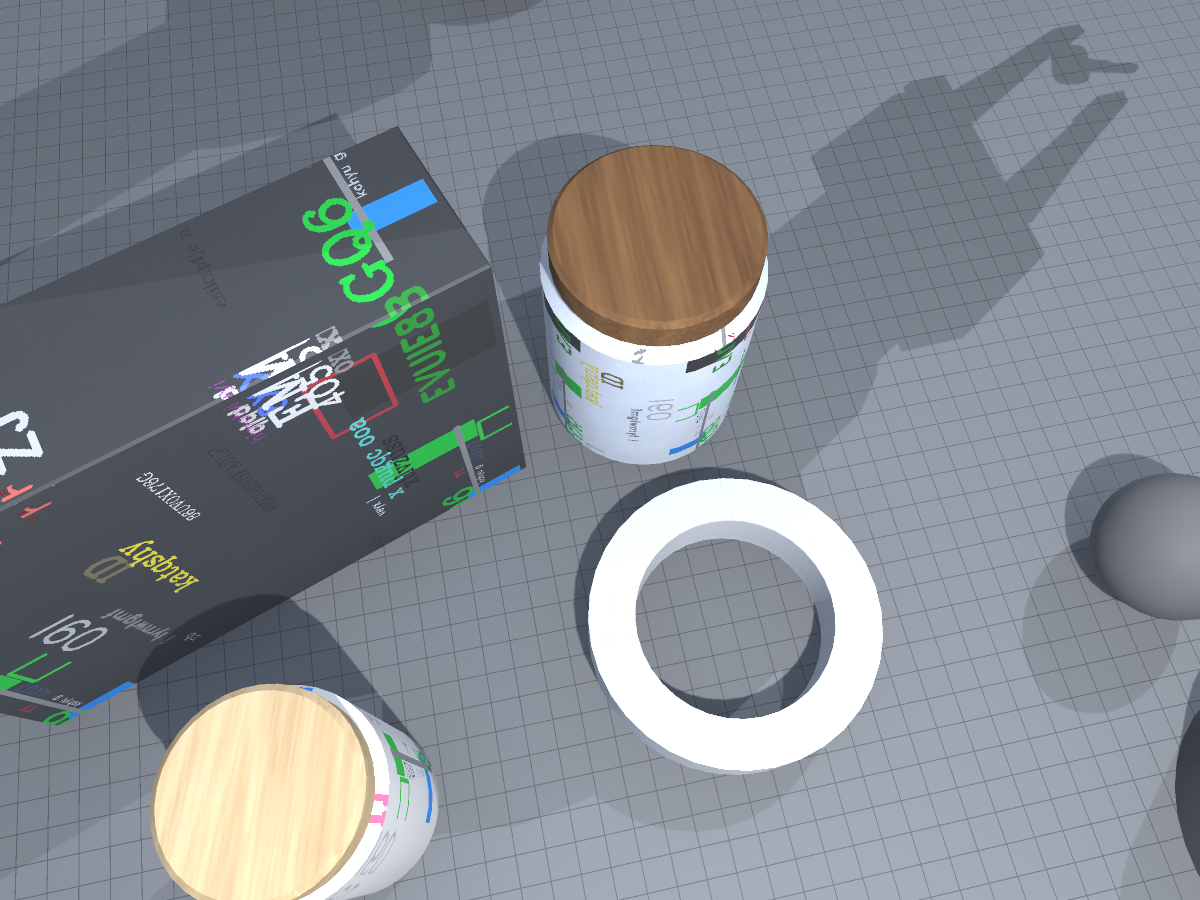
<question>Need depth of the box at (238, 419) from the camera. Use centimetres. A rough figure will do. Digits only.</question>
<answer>25</answer>
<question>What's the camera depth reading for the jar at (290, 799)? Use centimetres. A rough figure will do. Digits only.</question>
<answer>24</answer>
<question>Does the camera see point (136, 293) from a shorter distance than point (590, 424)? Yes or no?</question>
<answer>Yes.</answer>
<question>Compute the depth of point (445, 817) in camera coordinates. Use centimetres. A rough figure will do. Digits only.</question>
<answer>35</answer>
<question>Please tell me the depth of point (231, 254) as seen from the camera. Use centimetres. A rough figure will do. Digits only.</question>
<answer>26</answer>
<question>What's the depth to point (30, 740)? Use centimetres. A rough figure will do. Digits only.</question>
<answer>36</answer>
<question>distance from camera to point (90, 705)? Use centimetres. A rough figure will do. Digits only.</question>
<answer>36</answer>
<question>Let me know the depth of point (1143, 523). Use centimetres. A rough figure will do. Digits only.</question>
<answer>34</answer>
